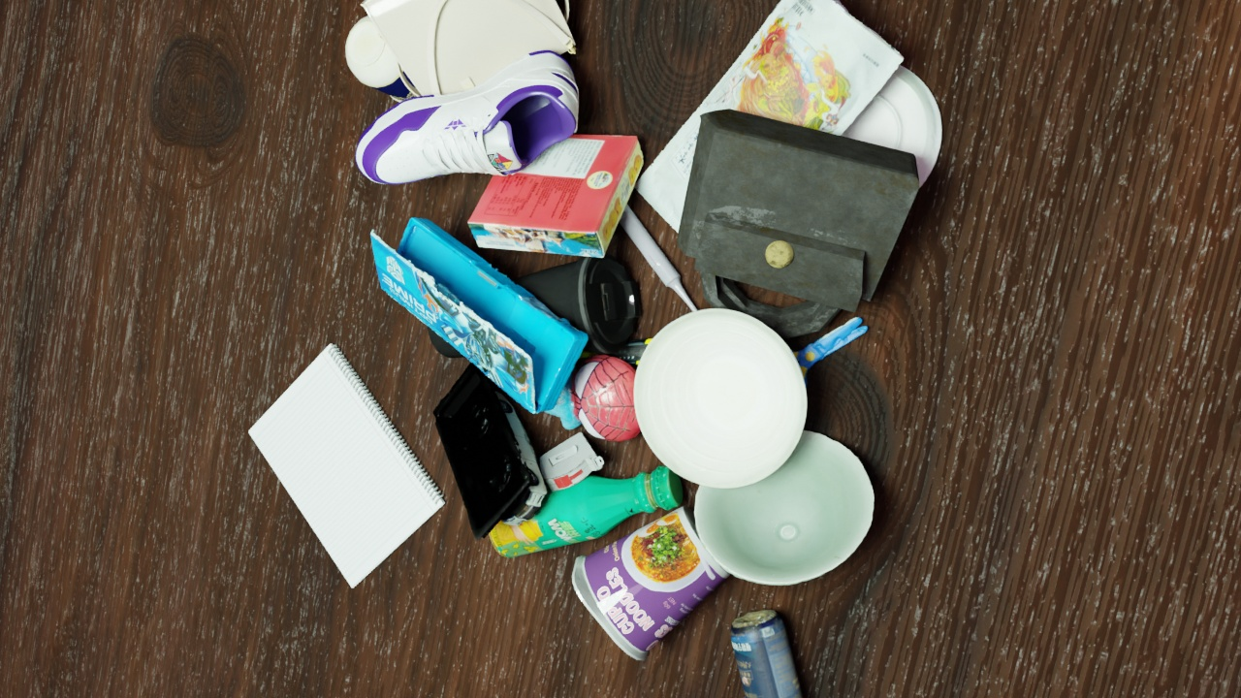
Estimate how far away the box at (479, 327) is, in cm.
88.2
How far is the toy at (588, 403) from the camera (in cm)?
94.2
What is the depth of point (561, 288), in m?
0.90
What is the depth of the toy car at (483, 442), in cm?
95.2
